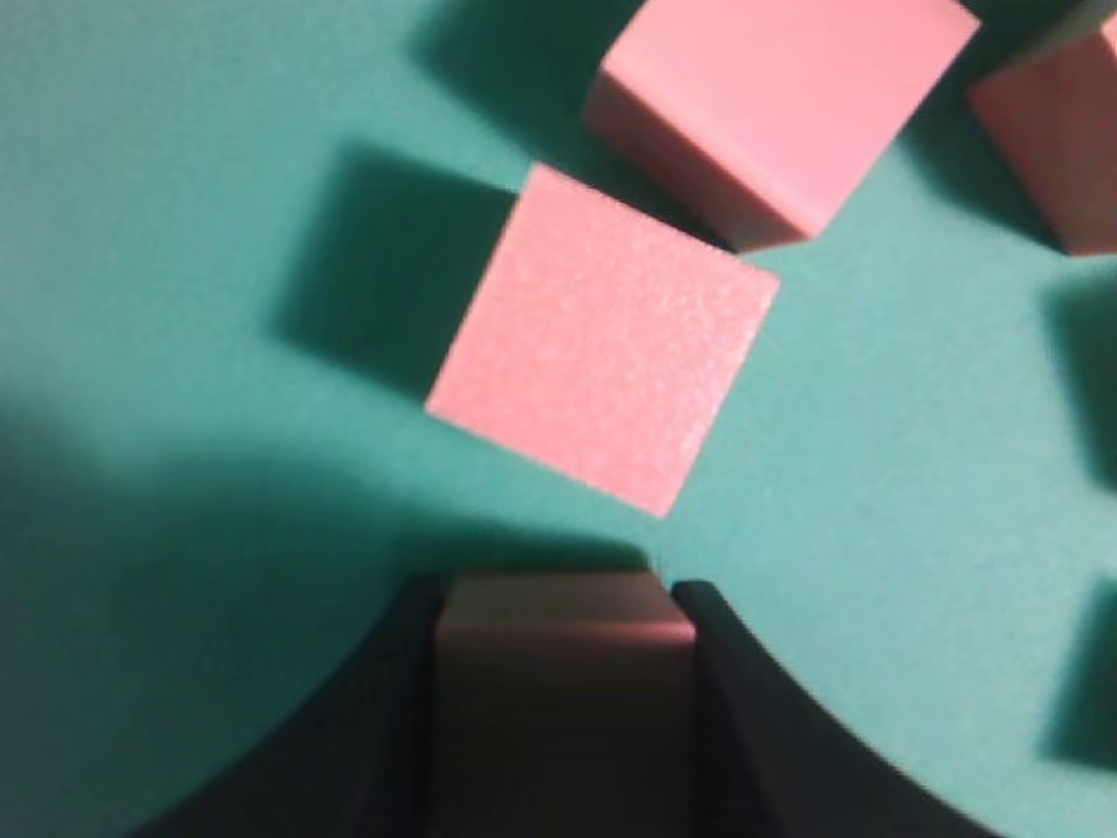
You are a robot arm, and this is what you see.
The width across the pink cube at pixel (606, 332) works out to 2.9 centimeters.
